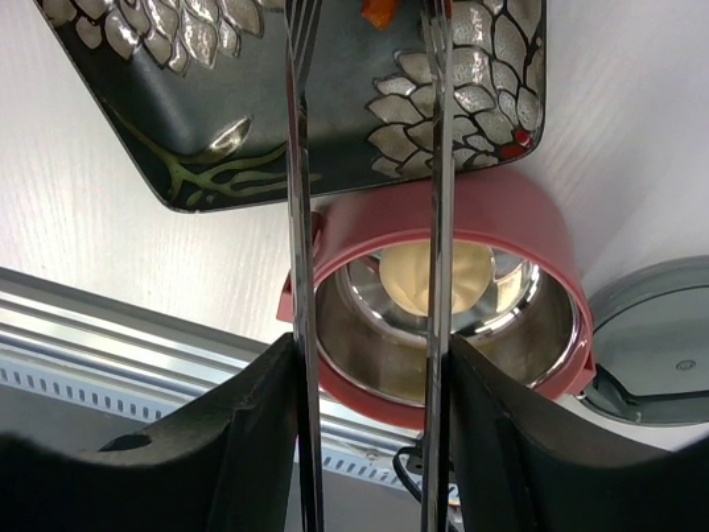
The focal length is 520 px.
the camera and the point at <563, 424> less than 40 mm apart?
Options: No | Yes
No
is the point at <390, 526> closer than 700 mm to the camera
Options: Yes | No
Yes
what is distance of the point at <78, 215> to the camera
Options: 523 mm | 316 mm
316 mm
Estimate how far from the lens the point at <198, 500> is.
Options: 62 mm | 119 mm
62 mm
